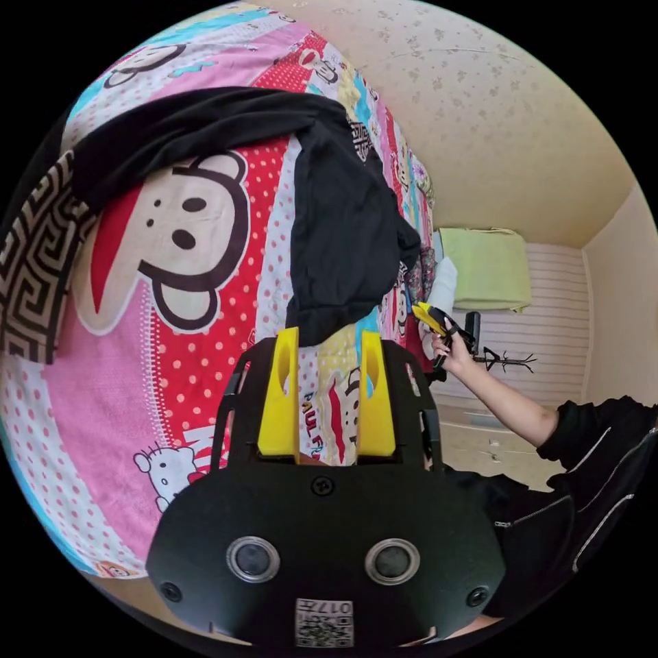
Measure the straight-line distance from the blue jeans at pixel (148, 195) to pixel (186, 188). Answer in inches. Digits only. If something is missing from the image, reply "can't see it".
can't see it
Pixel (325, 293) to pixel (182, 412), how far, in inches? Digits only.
9
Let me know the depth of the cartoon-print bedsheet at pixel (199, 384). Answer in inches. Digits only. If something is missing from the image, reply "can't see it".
6
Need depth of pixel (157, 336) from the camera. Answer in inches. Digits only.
5
